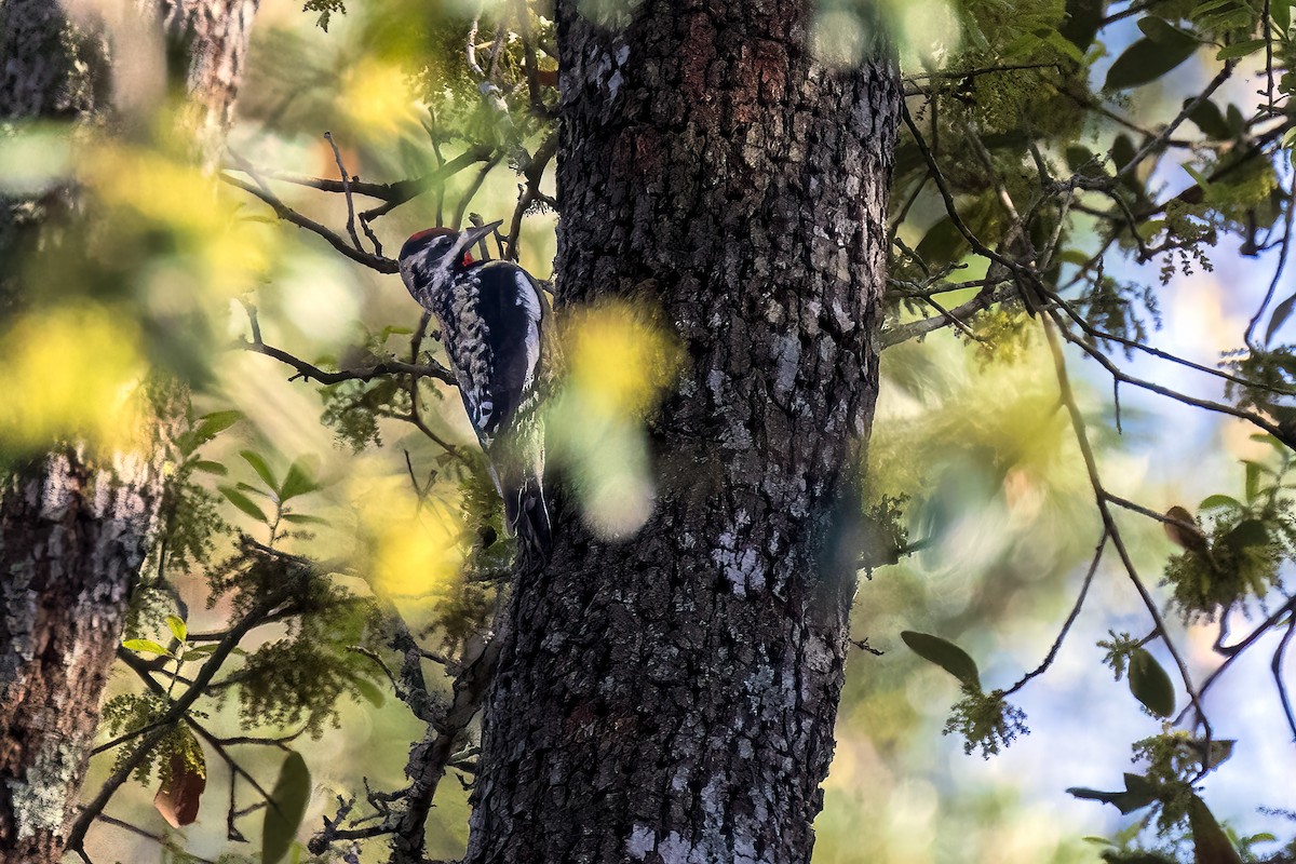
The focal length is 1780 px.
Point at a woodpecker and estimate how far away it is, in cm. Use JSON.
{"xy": [490, 364], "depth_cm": 106.3}
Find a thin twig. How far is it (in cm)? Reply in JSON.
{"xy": [1067, 623], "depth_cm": 100.6}
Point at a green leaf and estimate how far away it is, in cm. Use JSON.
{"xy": [1123, 798], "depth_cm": 106.1}
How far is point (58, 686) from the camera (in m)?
1.03
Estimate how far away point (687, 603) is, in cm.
77.8
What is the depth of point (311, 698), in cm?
108.8
